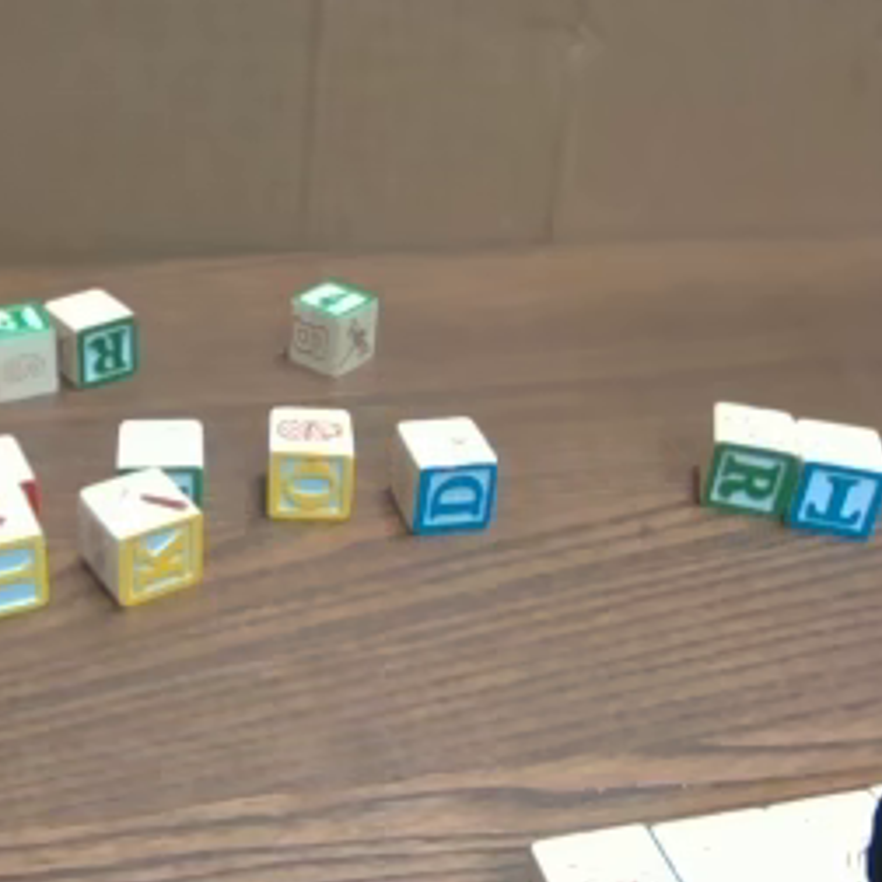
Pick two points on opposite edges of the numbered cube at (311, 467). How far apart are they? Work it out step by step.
Physical span ≈ 4.0 cm
Edge pixels: (308, 521), (315, 412)
Apparent span = √((315 - 308)² + (521 - 412)²) = 109 px
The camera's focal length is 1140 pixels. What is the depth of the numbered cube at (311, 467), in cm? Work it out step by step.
Depth = focal length × physical span / apparent span = 1140 × 4.0 / 109 = 41.8 cm
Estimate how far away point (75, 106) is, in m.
0.595
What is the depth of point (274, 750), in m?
0.325
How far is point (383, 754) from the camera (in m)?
0.325
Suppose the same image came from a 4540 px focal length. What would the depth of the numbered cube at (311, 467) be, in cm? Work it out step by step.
Depth = focal length × physical span / apparent span = 4540 × 4.0 / 109 = 166.6 cm
